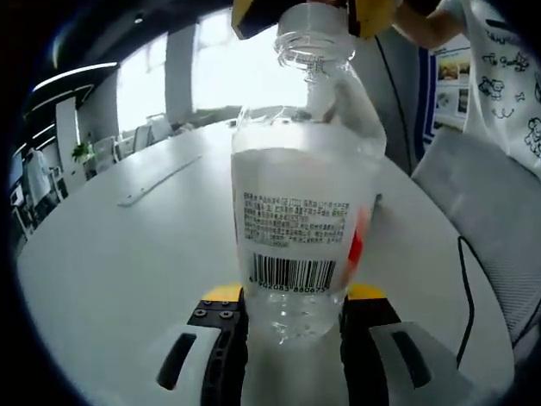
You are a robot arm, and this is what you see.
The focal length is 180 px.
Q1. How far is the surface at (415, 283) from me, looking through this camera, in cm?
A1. approximately 12.1 cm

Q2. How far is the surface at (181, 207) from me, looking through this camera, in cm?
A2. approximately 26.0 cm

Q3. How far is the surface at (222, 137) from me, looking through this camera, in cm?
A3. approximately 77.0 cm

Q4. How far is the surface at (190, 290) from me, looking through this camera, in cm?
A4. approximately 13.7 cm

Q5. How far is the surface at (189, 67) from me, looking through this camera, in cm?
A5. approximately 200.3 cm

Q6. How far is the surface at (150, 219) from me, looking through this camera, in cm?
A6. approximately 23.5 cm

